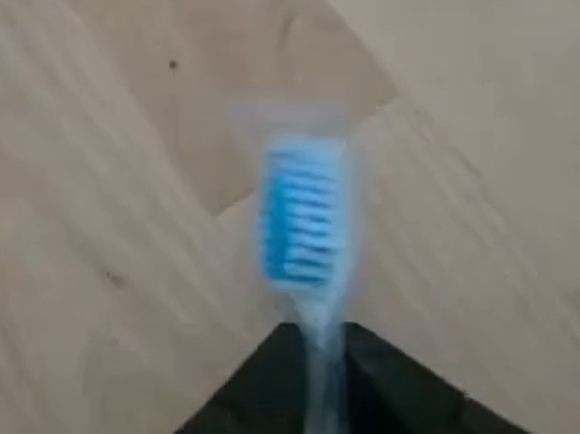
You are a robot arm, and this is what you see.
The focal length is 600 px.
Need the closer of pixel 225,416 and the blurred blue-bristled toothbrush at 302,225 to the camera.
The nearer one is pixel 225,416.

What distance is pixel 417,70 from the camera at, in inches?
Maybe 5.0 in.

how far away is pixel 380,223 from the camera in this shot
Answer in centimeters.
It's roughly 11.6 cm from the lens.

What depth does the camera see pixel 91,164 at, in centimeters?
Close to 11.7 cm.

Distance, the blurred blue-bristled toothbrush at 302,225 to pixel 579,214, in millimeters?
About 55 mm.

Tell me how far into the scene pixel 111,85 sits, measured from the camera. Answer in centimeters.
12.2 cm, roughly.

